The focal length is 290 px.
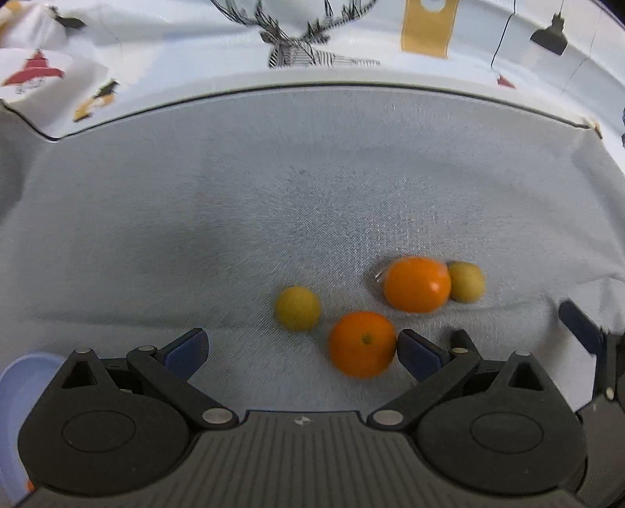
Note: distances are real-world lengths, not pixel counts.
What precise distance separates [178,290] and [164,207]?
0.205ft

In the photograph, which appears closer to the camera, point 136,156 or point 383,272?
point 383,272

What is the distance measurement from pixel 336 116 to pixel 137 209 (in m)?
0.168

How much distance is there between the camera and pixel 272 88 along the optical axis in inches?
8.66

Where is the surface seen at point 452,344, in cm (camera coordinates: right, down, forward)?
(9.3, 5.2, 16.1)

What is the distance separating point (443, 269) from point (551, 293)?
0.400 ft

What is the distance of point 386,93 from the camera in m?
0.213

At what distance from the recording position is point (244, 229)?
18.3 centimetres

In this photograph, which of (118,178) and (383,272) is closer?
(383,272)

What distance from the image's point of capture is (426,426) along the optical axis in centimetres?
5.4

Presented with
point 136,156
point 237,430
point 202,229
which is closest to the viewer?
point 237,430

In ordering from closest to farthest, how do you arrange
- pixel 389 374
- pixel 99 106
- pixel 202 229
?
pixel 389 374, pixel 202 229, pixel 99 106

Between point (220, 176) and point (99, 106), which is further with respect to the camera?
point (99, 106)

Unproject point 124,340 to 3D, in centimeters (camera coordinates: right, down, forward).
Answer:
(-11.7, 5.1, 15.7)

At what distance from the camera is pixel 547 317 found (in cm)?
16.5

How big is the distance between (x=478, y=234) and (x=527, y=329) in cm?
8.2

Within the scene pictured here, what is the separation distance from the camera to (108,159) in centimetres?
20.3

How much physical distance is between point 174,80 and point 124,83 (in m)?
0.083

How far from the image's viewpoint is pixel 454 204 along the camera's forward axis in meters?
0.190

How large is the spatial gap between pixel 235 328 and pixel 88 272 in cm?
12.1

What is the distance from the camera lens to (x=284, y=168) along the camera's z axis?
196 mm

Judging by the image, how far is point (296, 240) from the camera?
181mm

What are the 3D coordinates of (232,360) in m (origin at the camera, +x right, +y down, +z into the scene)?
(-0.042, 0.058, 0.159)
